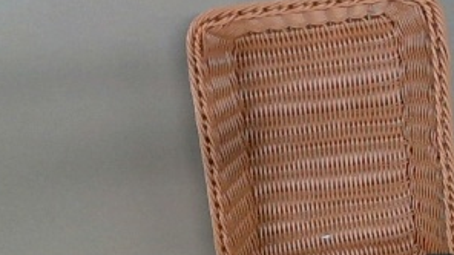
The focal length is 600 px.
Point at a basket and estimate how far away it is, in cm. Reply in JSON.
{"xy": [322, 92], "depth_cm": 62.4}
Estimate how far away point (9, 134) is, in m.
0.649
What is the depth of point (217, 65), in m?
0.594
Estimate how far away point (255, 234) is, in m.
0.645
